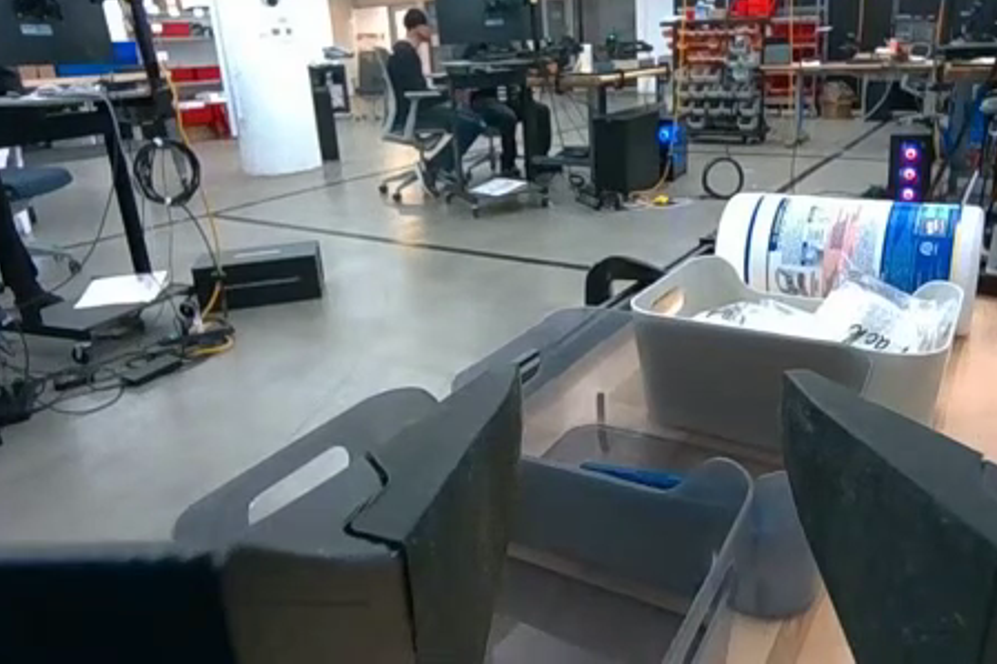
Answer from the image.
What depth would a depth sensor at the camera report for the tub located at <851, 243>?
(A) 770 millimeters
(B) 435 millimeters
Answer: (B) 435 millimeters
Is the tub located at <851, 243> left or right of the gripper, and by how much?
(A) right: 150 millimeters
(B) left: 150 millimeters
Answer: (A) right: 150 millimeters
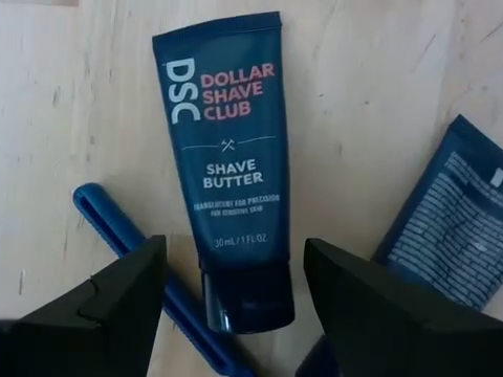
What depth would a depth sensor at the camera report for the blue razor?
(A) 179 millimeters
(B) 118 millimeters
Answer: (B) 118 millimeters
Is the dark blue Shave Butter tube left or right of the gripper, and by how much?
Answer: left: 4 millimeters
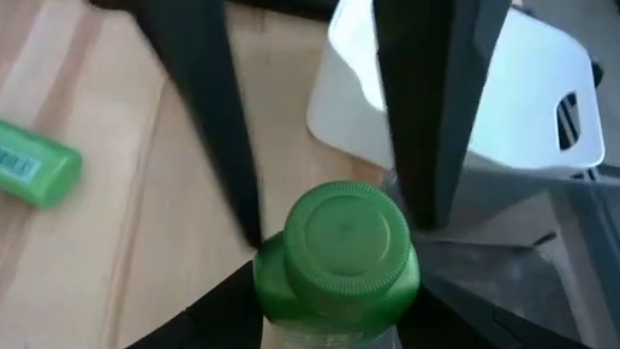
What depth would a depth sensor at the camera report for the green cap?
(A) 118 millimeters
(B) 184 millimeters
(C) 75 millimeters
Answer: (C) 75 millimeters
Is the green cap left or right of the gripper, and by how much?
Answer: left: 4 millimeters
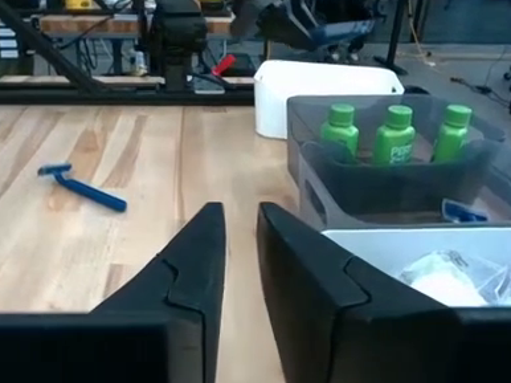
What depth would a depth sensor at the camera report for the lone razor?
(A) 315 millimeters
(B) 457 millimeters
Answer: (B) 457 millimeters
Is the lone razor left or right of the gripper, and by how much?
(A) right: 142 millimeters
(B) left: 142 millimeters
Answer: (B) left: 142 millimeters
